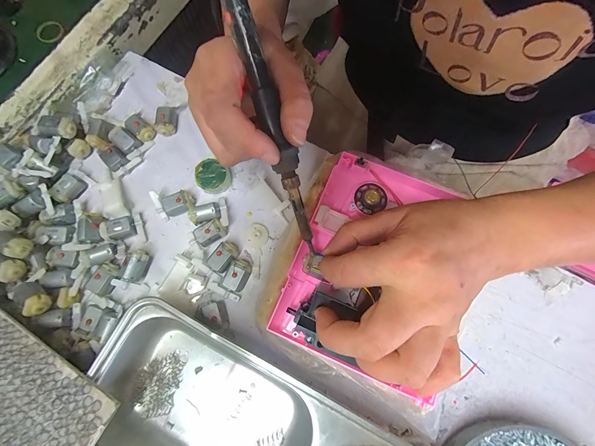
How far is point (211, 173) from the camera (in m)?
0.272
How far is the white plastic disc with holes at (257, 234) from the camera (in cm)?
27.1
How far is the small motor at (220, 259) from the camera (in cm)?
25.8
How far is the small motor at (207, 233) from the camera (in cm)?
26.6
